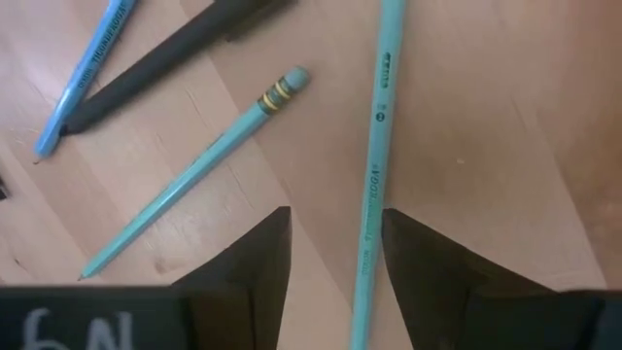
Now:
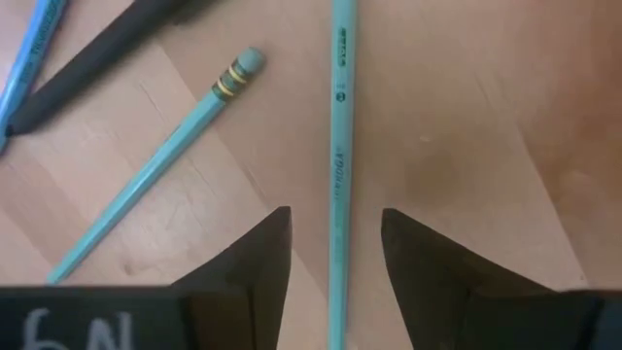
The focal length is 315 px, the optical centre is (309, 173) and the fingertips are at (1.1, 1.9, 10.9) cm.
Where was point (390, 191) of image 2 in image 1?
[419, 201]
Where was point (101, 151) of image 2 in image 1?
[145, 154]
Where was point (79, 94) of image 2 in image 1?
[130, 100]
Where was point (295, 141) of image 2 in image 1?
[333, 155]
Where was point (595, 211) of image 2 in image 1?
out of view
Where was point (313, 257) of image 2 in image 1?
[340, 265]
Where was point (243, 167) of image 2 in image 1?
[279, 176]
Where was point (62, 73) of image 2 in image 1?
[116, 81]
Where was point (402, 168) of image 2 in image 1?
[435, 185]
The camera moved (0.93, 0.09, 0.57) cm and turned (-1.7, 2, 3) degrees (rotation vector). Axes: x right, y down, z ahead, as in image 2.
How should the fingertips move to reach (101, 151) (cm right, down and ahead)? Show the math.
Match in image 1: (145, 154)
Lens distortion: small
With the camera's turn undone = (145, 154) rotated by (1.7, -2, -3) degrees = (129, 153)
Disparity in x = 129 - 101 = 28 px
Pixels from centre = 129 - 309 = -180 px
Depth = (focal length * move right - pixels from centre * move ahead) / disparity = (315 * 0.93 - (-180) * 0.57) / 28 = (292.95 - (-102.6)) / 28 = 395.55 / 28 = 14.1 cm
Right of the camera = (x - centre x) * depth / focal length = (101 - 309) * 14.1 / 315 = -9.3 cm
Down from the camera = (y - centre y) * depth / focal length = (151 - 173) * 14.1 / 315 = -1.0 cm
Offset = (right, down, depth) - fingertips = (-9.3, -1.0, 14.1) - (1.1, 1.9, 10.9) = (-10.4, -2.9, 3.2) cm
Between the fingers? no
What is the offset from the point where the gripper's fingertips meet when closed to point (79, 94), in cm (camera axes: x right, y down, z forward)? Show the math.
Match in image 1: (130, 100)
Lens distortion: small
With the camera's turn undone = (130, 100) rotated by (1.7, -2, -3) degrees = (110, 98)
Disparity in x = 110 - 79 = 31 px
Pixels from centre = 110 - 309 = -199 px
Depth = (focal length * move right - pixels from centre * move ahead) / disparity = (315 * 0.93 - (-199) * 0.57) / 31 = (292.95 - (-113.43)) / 31 = 406.38 / 31 = 13.1 cm
Right of the camera = (x - centre x) * depth / focal length = (79 - 309) * 13.1 / 315 = -9.6 cm
Down from the camera = (y - centre y) * depth / focal length = (94 - 173) * 13.1 / 315 = -3.3 cm
Offset = (right, down, depth) - fingertips = (-9.6, -3.3, 13.1) - (1.1, 1.9, 10.9) = (-10.7, -5.2, 2.2) cm
Between the fingers? no
